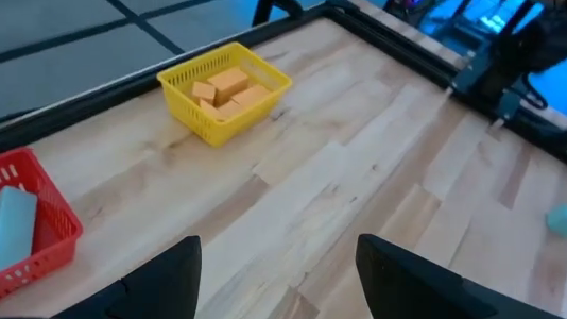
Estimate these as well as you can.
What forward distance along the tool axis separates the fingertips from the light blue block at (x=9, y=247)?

16.2 centimetres.

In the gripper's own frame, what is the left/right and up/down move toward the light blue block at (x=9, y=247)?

Left by 21.6 centimetres and down by 9.0 centimetres.

